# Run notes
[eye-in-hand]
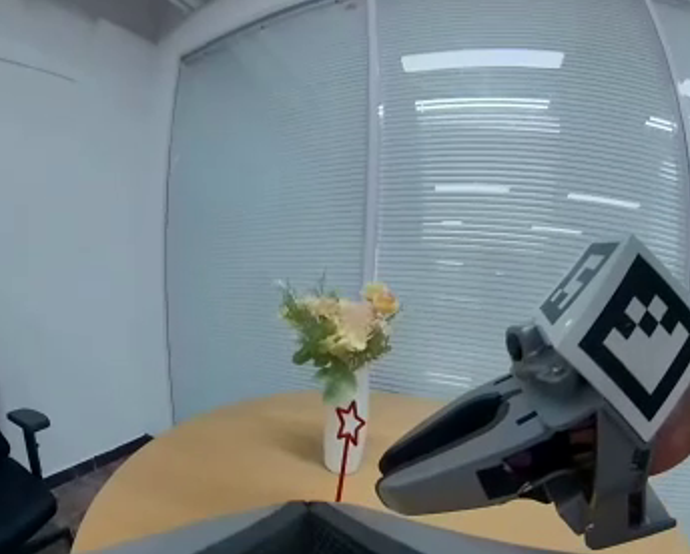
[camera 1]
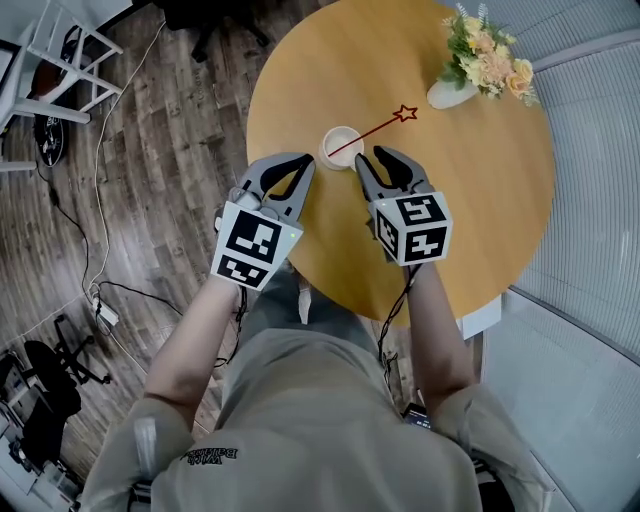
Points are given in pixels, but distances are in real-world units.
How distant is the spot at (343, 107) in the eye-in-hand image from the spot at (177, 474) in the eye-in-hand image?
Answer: 130.4 centimeters
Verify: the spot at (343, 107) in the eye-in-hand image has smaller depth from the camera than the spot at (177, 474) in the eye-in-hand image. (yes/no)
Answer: no
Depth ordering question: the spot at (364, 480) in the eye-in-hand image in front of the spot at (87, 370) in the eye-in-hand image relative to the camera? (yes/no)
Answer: yes
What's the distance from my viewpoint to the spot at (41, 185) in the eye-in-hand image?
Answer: 105.9 centimeters
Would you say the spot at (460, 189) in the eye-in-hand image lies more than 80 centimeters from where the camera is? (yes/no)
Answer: yes
